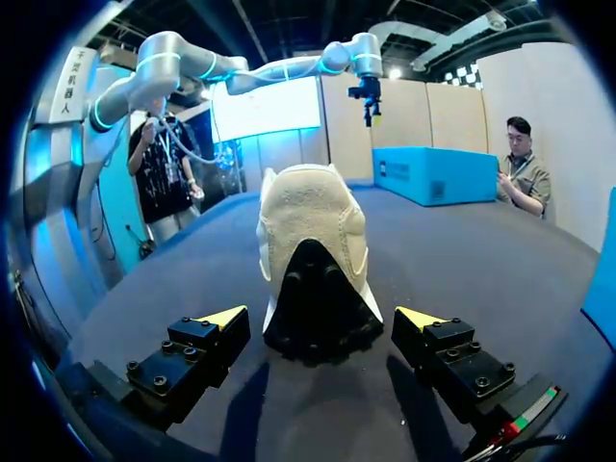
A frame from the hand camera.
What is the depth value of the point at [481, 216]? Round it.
35 centimetres
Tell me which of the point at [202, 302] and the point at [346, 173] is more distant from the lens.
the point at [346, 173]
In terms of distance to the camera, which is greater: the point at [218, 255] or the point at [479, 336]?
the point at [218, 255]
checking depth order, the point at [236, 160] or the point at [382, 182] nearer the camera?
the point at [382, 182]
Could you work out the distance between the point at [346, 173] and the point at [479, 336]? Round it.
210 centimetres
